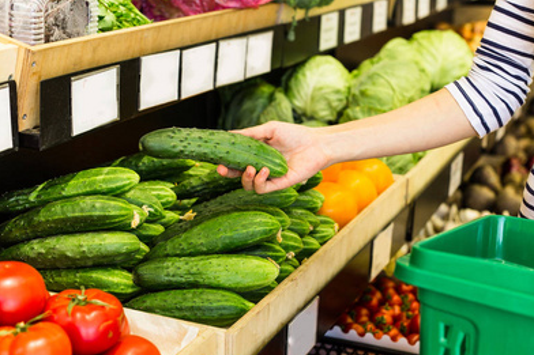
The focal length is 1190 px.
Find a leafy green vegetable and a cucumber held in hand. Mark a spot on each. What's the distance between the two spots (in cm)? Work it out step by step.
Leafy green vegetable: pixel (254, 105), depth ≈ 207.6 cm
Cucumber held in hand: pixel (214, 148), depth ≈ 141.5 cm
Offset across the image ≈ 10.7 cm
Depth offset = 207.6 - 141.5 = 66.1 cm
Total distance = √(offset across the image² + depth offset²) = √(10.7² + 66.1²) = 67.0 cm
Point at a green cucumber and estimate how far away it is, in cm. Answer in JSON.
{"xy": [70, 218], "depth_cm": 138.3}
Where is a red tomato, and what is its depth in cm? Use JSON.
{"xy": [87, 318], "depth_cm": 117.7}
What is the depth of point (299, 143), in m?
1.46
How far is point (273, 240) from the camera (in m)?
1.49
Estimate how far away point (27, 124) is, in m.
1.28
